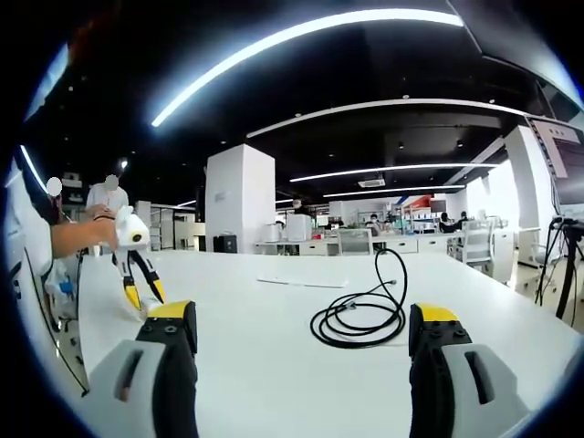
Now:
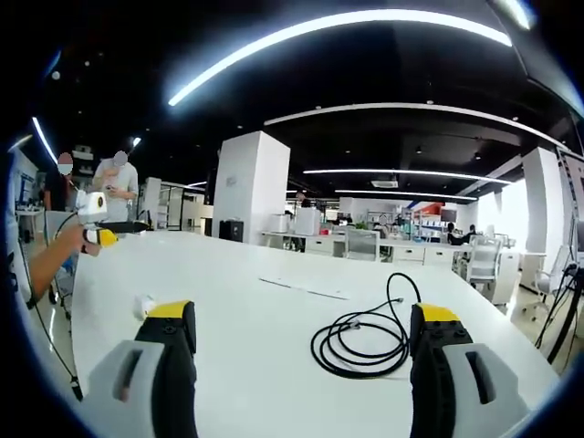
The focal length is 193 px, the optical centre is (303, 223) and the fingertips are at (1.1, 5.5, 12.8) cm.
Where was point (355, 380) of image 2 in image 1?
[354, 349]
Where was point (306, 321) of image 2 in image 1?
[304, 308]
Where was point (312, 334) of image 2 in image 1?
[310, 317]
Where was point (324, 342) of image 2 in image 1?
[322, 322]
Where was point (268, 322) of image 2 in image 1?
[268, 312]
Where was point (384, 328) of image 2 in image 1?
[379, 306]
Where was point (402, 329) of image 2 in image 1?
[397, 304]
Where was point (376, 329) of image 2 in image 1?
[372, 307]
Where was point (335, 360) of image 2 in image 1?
[334, 335]
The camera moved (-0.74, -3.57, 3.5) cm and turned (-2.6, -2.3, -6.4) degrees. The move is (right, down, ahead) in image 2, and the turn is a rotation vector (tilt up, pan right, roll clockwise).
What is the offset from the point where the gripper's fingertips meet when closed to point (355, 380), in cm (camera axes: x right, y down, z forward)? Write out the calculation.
In image 1: (354, 349)
Lens distortion: too large to triangulate
Depth by eye ≈ 17.8 cm
Right of the camera ≈ 6.7 cm
Down from the camera ≈ 20.1 cm
From the fingertips = (right, down, depth) - fingertips = (6.7, 20.1, 17.8) - (1.1, 5.5, 12.8) = (5.6, 14.6, 5.0) cm
Is that point where the fingertips would close? no
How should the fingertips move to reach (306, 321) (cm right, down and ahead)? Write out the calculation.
In image 1: (304, 308)
Lens distortion: too large to triangulate
Depth by eye ≈ 34.7 cm
Right of the camera ≈ 0.6 cm
Down from the camera ≈ 19.6 cm
From the fingertips = (right, down, depth) - fingertips = (0.6, 19.6, 34.7) - (1.1, 5.5, 12.8) = (-0.5, 14.1, 21.9) cm
Is that point where the fingertips would close? no
